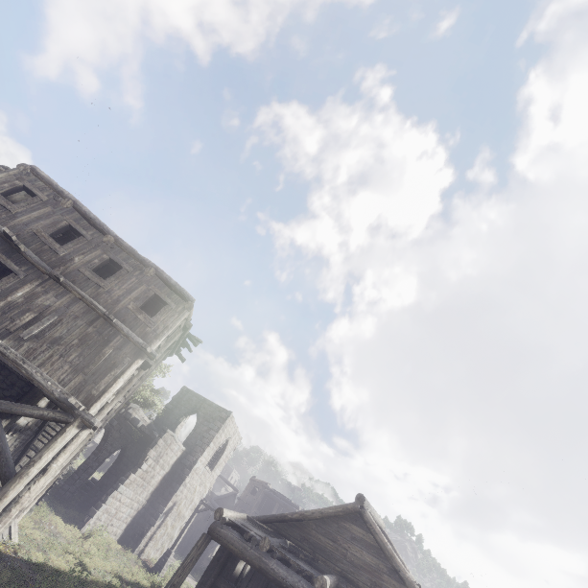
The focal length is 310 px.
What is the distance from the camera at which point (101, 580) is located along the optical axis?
567 inches

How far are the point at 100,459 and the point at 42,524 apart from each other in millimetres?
6092

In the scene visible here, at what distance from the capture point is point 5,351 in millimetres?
9798

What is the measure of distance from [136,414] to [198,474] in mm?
7609

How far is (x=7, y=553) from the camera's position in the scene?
11174mm

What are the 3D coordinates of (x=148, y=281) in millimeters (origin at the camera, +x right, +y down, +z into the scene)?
(-6304, -531, 13196)

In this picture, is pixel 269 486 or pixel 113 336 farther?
pixel 269 486

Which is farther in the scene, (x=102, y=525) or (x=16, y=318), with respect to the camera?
(x=102, y=525)

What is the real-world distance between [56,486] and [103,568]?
27.5 feet

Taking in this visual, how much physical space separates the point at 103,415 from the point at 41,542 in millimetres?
8192

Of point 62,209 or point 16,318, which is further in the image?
point 62,209

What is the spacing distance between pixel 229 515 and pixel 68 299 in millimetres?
10570

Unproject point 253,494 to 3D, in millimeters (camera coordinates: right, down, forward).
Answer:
(-5361, 26431, 40434)

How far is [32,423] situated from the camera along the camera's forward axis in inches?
505

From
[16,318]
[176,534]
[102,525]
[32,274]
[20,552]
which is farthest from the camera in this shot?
[176,534]

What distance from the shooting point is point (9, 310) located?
1036 cm

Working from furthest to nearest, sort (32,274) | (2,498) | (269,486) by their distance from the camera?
(269,486) → (32,274) → (2,498)

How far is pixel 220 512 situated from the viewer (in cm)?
1212

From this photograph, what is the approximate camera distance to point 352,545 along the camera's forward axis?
1220 centimetres

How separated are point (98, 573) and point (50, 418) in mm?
12070

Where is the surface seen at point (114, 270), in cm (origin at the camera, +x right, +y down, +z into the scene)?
(-870, -115, 1481)

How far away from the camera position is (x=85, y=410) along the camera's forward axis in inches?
402

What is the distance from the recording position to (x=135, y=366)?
11553mm
